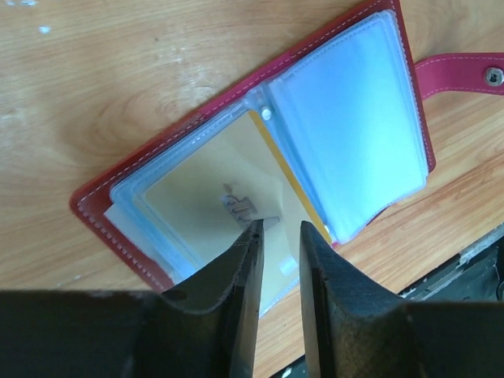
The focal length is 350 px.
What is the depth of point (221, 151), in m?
0.14
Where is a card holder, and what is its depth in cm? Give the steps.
Pixel: (304, 147)
Edge pixels: (139, 272), (462, 54)
Size in pixels = sqrt((462 - 139)^2 + (272 - 54)^2) = 390 px
True size: about 18.1 cm
Distance = focal length * true size / size in pixels = 350 * 18.1 / 390 = 16.2 cm
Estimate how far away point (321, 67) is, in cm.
14.5
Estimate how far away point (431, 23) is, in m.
0.18
